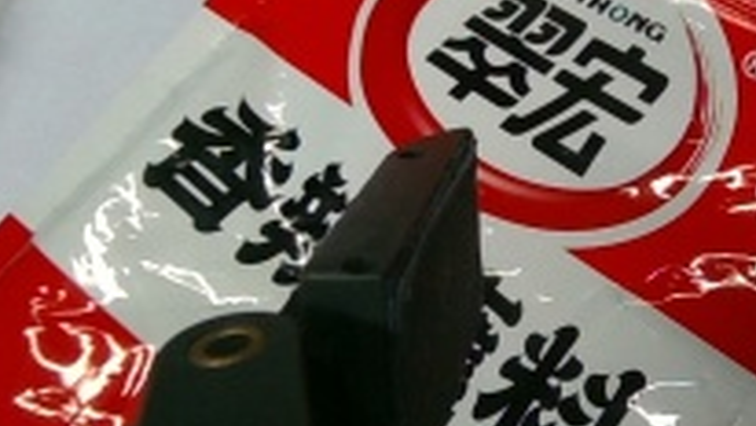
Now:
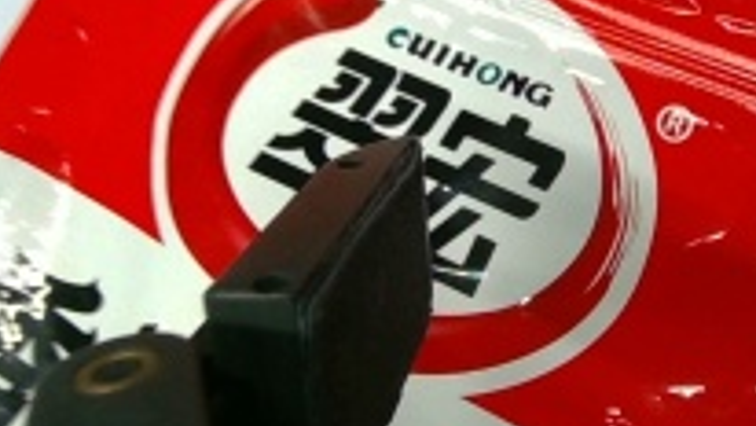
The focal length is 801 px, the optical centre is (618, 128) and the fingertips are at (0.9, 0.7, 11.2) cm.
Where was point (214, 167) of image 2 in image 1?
[399, 56]
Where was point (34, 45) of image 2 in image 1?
out of view
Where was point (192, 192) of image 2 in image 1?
[379, 73]
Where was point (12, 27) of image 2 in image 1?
out of view
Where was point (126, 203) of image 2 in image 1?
[327, 75]
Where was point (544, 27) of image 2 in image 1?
out of view
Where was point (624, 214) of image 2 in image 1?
[708, 128]
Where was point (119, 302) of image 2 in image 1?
[311, 146]
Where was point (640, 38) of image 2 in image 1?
out of view
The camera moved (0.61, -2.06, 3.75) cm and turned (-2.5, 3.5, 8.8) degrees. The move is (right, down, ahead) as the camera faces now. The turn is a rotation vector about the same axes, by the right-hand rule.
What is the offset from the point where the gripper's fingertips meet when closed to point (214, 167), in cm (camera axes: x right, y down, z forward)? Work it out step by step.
Match in image 1: (399, 56)
Lens distortion: small
Corrected for the turn = (399, 56) rotated by (2.5, -3.5, -8.8) degrees = (333, 58)
Parallax in x = 333 - 214 = 119 px
Pixels from centre = 333 - 618 = -285 px
Depth = (focal length · move right - pixels from centre · move ahead) / parallax = (801 · 0.61 - (-285) · 3.75) / 119 = (488.61 - (-1068.75)) / 119 = 1557.36 / 119 = 13.1 cm
Right of the camera = (x - centre x) · depth / focal length = (214 - 618) · 13.1 / 801 = -6.6 cm
Down from the camera = (y - centre y) · depth / focal length = (167 - 128) · 13.1 / 801 = 0.6 cm
From the fingertips = (right, down, depth) - fingertips = (-6.6, 0.6, 13.1) - (0.9, 0.7, 11.2) = (-7.5, -0.1, 1.9) cm
Between the fingers? no
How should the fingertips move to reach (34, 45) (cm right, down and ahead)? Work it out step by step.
Match in image 1: out of view, so can't triangulate
Depth by eye ≈ 14.4 cm
Right of the camera = (x - centre x) · depth / focal length = (34 - 618) · 14.4 / 801 = -10.5 cm
Down from the camera = (y - centre y) · depth / focal length = (45 - 128) · 14.4 / 801 = -1.5 cm
From the fingertips = (right, down, depth) - fingertips = (-10.5, -1.5, 14.4) - (0.9, 0.7, 11.2) = (-11.4, -2.2, 3.2) cm
Between the fingers? no
